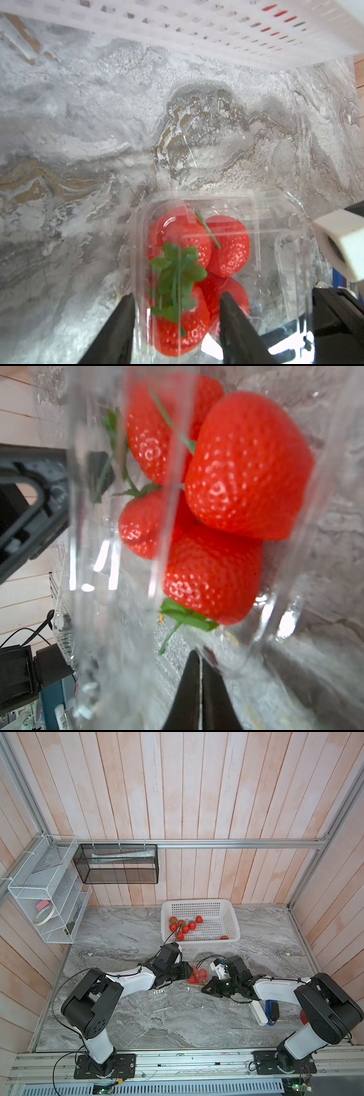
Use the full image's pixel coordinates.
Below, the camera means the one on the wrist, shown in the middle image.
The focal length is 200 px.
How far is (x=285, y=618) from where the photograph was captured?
0.267ft

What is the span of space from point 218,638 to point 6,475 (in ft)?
0.371

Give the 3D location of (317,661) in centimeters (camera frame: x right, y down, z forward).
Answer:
(5.2, 4.1, 7.4)

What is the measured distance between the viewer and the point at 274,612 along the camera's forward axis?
85 mm

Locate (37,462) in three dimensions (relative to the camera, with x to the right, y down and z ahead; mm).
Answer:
(-47, -26, 72)

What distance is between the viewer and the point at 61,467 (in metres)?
0.073

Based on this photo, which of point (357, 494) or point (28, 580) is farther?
point (28, 580)

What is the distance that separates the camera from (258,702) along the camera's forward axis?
0.324 feet

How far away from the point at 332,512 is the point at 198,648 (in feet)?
0.348

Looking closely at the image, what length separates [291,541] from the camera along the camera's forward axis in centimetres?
7.5

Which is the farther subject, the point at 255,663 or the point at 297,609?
the point at 255,663

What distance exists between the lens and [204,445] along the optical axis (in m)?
0.061

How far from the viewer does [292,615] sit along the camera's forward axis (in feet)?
0.260

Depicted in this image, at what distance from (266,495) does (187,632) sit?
10.8 cm

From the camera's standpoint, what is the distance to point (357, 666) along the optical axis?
0.063 metres

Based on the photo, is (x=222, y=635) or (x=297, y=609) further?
(x=222, y=635)

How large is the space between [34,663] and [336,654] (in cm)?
44.9
